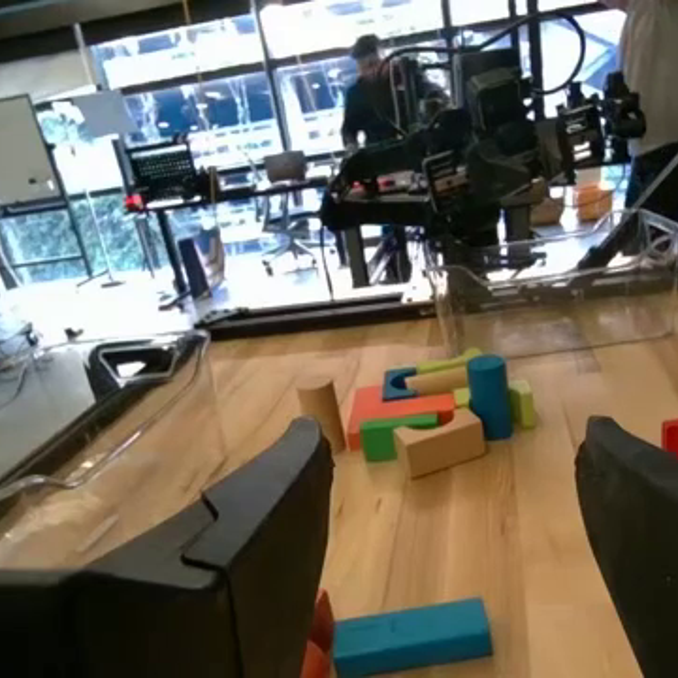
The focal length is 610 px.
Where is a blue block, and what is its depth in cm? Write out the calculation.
Location: (437, 633)
Opposite edges: (334, 651), (488, 625)
Span in pixels = sqrt((488 - 334)^2 + (651 - 625)^2) = 156 px
Real span ≈ 7.1 cm
Distance from the camera = focal length * real span / span in pixels = 610 * 7.1 / 156 = 27.8 cm
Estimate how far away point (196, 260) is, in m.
3.021
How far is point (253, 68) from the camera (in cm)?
310.1
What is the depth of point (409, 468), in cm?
41.0
